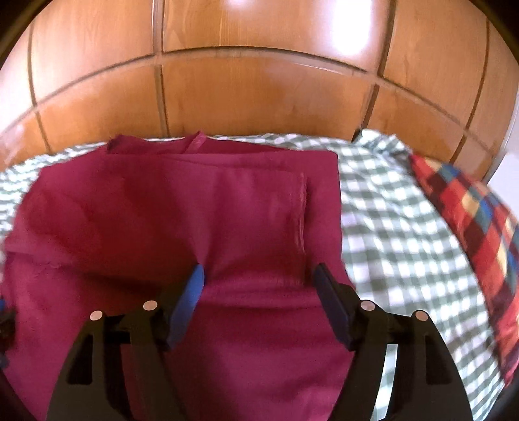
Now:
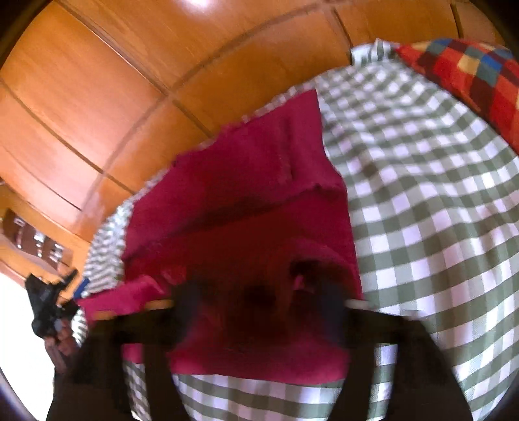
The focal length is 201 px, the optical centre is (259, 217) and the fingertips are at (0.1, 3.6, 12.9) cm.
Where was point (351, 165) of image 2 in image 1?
[359, 271]
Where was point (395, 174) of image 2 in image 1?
[402, 297]
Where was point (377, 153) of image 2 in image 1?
[387, 266]
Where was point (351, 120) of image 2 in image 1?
[361, 212]
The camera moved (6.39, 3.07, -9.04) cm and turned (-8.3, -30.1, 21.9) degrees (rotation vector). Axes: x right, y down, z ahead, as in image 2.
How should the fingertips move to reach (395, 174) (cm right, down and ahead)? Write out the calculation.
In image 1: (402, 297)
Lens distortion: too large to triangulate
Depth ≈ 14.1 cm
Right of the camera ≈ 11.7 cm
Down from the camera ≈ -3.7 cm
From the fingertips = (right, down, depth) - fingertips = (11.7, -3.7, 14.1) - (0.1, 3.6, 12.9) = (11.6, -7.3, 1.2) cm
Would closing now pinch that exact spot? no
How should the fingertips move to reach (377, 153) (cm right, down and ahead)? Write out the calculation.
In image 1: (387, 266)
Lens distortion: too large to triangulate
Depth ≈ 16.1 cm
Right of the camera ≈ 11.3 cm
Down from the camera ≈ -6.1 cm
From the fingertips = (right, down, depth) - fingertips = (11.3, -6.1, 16.1) - (0.1, 3.6, 12.9) = (11.2, -9.7, 3.2) cm
Would closing now pinch that exact spot? no
